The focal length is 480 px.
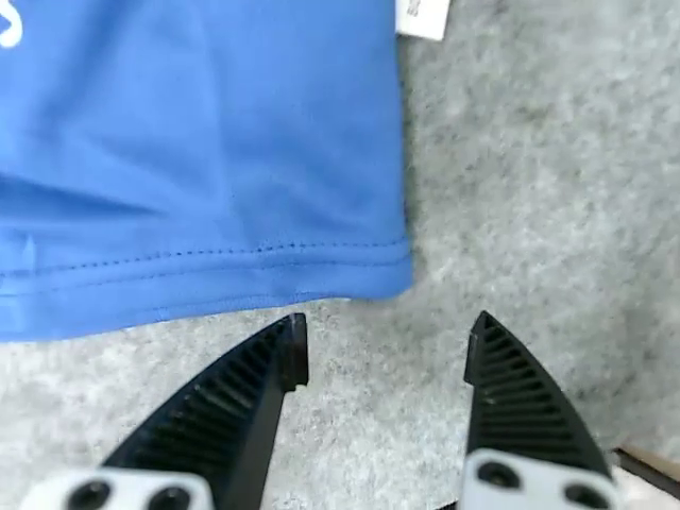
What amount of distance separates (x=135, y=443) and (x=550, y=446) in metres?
0.07

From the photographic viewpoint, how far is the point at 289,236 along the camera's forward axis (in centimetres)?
14.8

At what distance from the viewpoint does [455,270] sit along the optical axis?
155mm

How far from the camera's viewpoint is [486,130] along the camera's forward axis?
0.14m

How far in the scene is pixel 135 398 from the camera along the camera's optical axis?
6.42 inches

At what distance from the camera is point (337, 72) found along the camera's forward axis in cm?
13.4

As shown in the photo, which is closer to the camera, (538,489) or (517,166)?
(538,489)

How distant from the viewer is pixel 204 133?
137 millimetres

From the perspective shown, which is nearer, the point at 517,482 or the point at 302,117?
the point at 517,482

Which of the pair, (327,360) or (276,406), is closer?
(276,406)

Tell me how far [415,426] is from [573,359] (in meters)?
0.06

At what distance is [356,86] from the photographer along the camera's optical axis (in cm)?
13.5

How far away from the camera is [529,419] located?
9.1cm

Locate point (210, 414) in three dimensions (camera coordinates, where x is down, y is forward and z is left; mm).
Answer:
(32, 93, 22)

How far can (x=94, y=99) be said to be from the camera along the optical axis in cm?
13.4

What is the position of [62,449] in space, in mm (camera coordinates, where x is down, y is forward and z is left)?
(69, 167, 91)

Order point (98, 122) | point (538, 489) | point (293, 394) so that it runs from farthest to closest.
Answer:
point (293, 394)
point (98, 122)
point (538, 489)

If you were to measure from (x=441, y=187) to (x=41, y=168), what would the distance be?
11.6 centimetres

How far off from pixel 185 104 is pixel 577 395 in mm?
160

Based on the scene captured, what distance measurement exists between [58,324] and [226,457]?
3.83 inches

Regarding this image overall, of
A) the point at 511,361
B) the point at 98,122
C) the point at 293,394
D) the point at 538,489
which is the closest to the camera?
the point at 538,489

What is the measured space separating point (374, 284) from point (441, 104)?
0.06m

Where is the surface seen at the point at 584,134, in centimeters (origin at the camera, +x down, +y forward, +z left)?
(-3.4, 14.5, -7.7)
